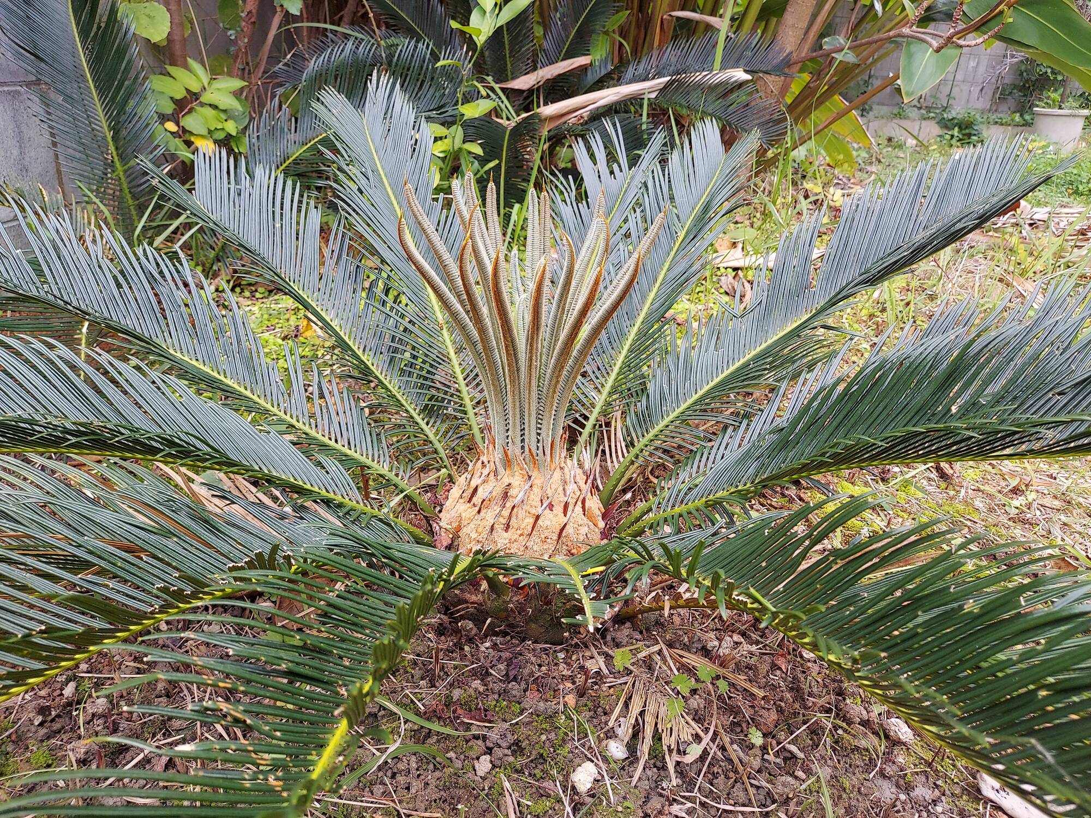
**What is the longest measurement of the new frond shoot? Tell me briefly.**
Somewhere around 38.1 centimeters.

